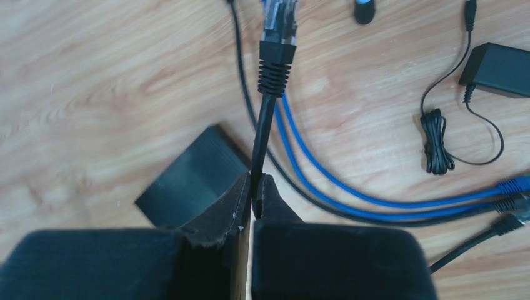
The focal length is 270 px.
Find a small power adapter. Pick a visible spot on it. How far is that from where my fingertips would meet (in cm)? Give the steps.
Where the fingertips would meet: pixel (251, 181), depth ≈ 14.9 cm
Small power adapter: pixel (500, 65), depth ≈ 22.0 cm
Ahead = object depth − fingertip depth = 22.0 − 14.9 = 7.1 cm
Right of the fingertips ≈ 20.3 cm
Down from the fingertips ≈ -8.7 cm
Straight-line distance = √(ahead² + right² + down²) = √(7.1² + 20.3² + (-8.7)²) = 23.2 cm
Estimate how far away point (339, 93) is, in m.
0.276
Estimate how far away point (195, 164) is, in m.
0.294
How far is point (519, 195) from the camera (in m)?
0.247
